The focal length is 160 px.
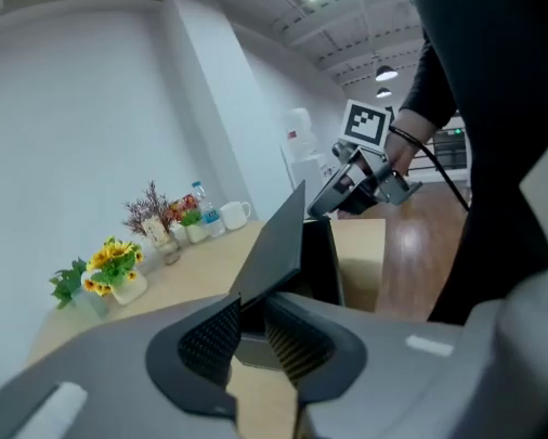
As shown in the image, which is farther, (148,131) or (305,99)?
(305,99)

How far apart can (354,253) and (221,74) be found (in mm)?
1292

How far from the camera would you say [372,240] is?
0.345 meters

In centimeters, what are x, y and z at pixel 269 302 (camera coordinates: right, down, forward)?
(-0.2, 5.4, 9.8)

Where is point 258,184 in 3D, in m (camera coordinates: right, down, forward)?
(-0.105, -0.238, 1.095)

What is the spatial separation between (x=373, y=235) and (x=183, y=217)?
0.606 metres

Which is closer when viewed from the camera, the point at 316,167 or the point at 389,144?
the point at 389,144

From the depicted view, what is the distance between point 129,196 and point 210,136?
0.643 meters

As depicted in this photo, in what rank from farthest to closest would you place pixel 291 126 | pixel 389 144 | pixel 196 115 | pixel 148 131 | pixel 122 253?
pixel 291 126
pixel 196 115
pixel 148 131
pixel 122 253
pixel 389 144

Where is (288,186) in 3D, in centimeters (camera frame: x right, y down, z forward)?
(12.2, -26.7, 133.0)

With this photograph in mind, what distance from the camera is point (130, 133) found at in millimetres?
666

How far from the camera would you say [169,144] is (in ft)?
2.795

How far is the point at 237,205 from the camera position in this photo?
612 mm

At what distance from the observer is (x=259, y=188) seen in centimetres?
110.4

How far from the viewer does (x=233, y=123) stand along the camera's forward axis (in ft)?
3.090

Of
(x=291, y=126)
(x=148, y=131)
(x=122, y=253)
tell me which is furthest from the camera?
(x=291, y=126)

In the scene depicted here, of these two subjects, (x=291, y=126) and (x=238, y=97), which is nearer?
(x=238, y=97)

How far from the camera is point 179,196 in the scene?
0.924 metres

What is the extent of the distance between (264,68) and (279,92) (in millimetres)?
366

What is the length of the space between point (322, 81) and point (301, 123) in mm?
2791

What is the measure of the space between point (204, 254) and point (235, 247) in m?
0.117

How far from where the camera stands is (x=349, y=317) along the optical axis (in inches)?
2.84

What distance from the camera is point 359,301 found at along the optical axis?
222mm
